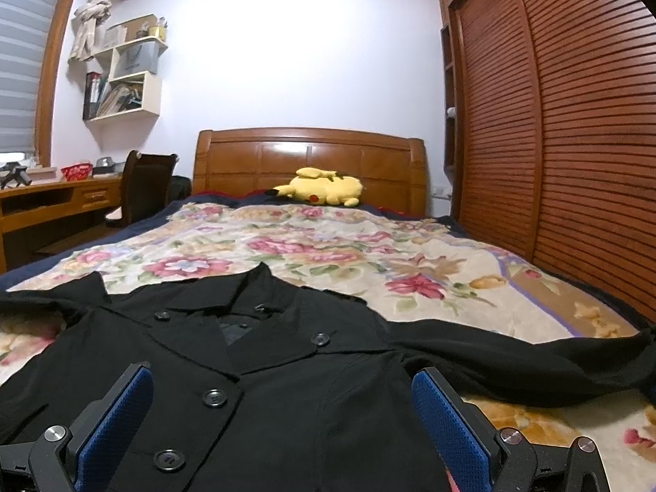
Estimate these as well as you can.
Question: Destination is the wooden headboard at (238, 161). Moving the black garment at (311, 488) there: closer to the camera or farther from the camera?
Answer: farther

Question: For moving the yellow plush toy at (315, 187) to the black garment at (311, 488), state the direction in the image: up or down.
Answer: down

Question: For moving the black garment at (311, 488) to the wooden headboard at (238, 161), state the direction in the image: up or down.
Answer: up

Question: Is the black garment at (311, 488) positioned nearer to the camera than the yellow plush toy at (315, 187), or farther away from it? Answer with closer or farther.
Answer: closer

